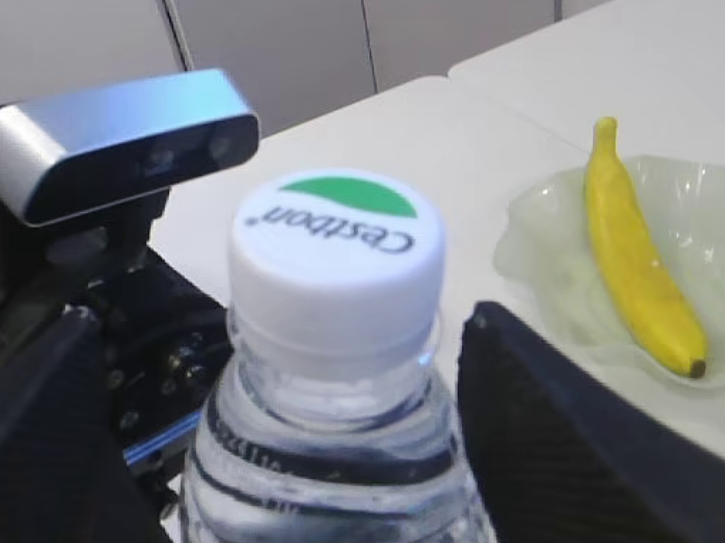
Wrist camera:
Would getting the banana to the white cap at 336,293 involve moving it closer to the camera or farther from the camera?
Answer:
closer
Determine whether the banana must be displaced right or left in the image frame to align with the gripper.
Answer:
left
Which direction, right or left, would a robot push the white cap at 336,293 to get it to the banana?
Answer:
right
